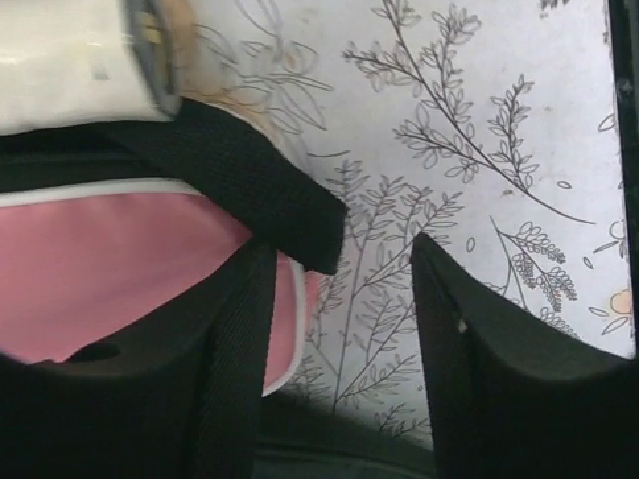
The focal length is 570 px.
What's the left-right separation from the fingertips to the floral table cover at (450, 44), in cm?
Right 2.7 cm

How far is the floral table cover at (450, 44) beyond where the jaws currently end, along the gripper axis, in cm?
3.6 cm

